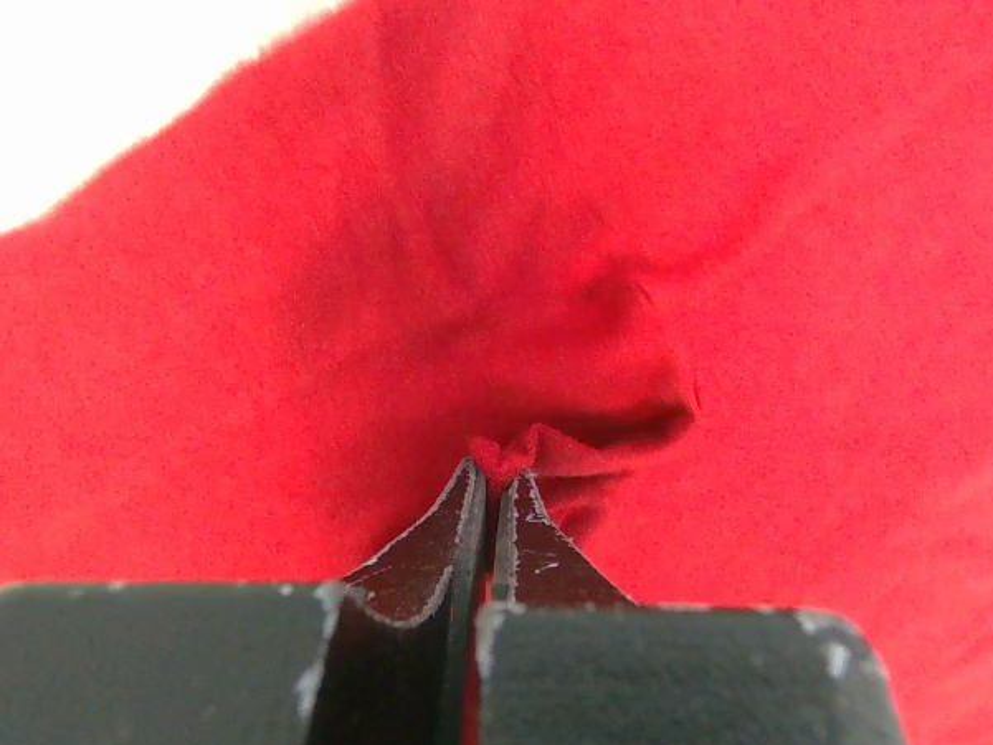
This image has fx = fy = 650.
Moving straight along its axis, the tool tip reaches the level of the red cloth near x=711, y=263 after 4.9 centimeters.
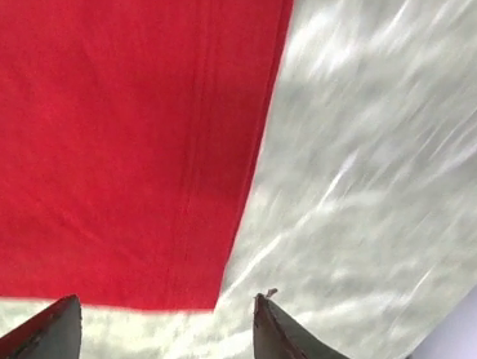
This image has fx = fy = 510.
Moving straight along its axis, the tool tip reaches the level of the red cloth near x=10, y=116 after 5.8 centimeters.
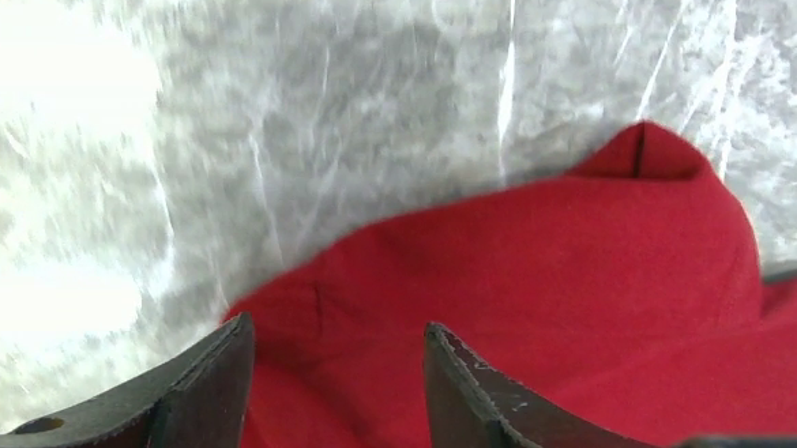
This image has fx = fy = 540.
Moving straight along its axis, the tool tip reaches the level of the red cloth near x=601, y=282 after 4.2 centimeters.
